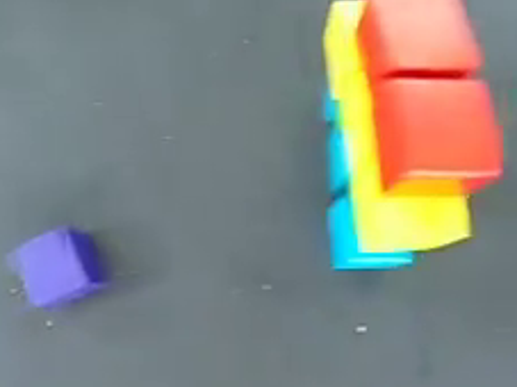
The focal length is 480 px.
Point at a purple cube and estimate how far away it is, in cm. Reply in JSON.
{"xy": [58, 265], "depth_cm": 20.7}
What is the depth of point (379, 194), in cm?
14.5
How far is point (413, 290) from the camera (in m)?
0.227
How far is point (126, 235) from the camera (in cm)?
23.9
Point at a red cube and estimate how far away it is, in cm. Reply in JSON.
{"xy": [417, 33], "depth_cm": 12.1}
